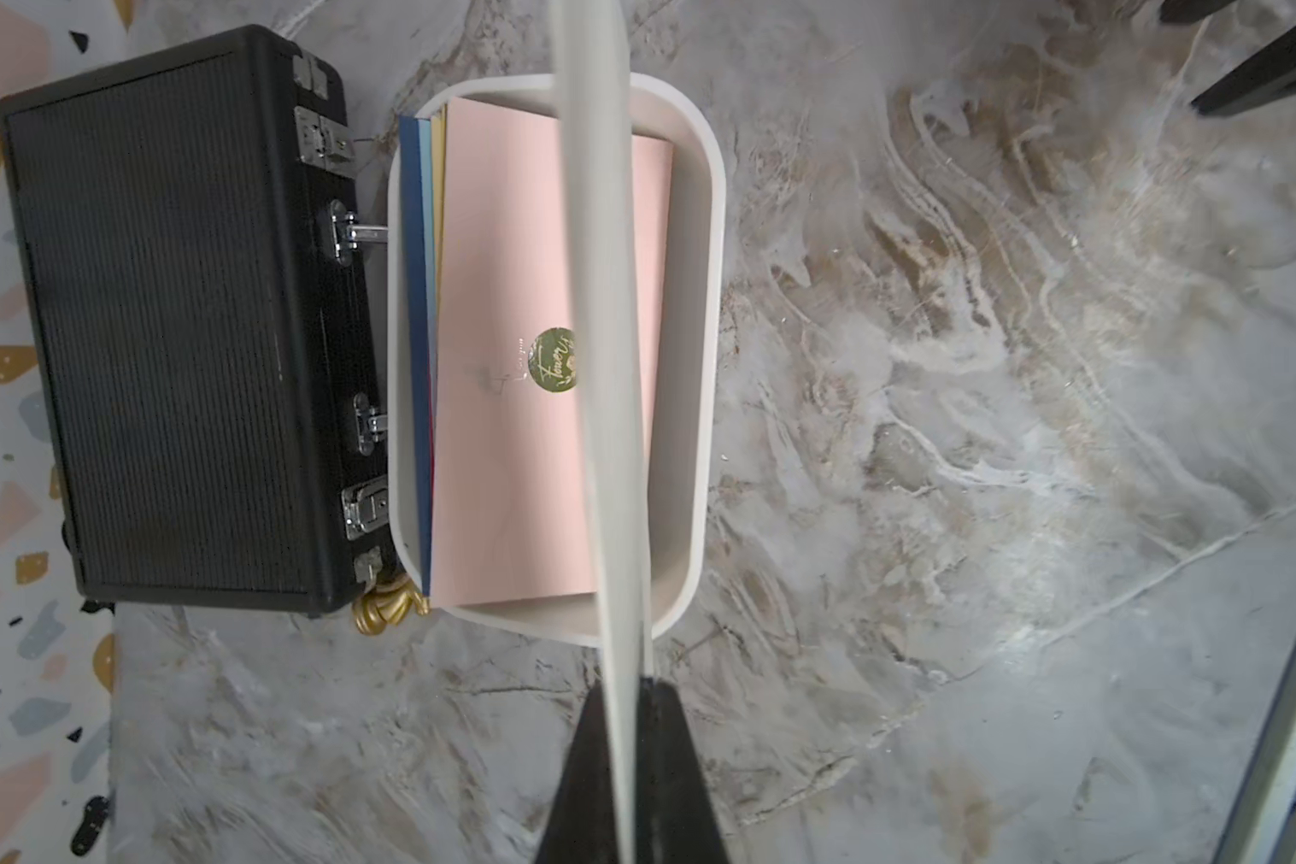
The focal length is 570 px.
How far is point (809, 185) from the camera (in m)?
0.293
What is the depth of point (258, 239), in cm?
30.4
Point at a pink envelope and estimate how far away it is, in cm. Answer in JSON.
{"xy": [516, 475], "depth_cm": 28.4}
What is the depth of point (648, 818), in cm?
6.8
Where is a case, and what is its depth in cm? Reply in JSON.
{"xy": [179, 316], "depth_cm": 32.4}
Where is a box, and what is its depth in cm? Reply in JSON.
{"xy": [712, 298], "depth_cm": 24.8}
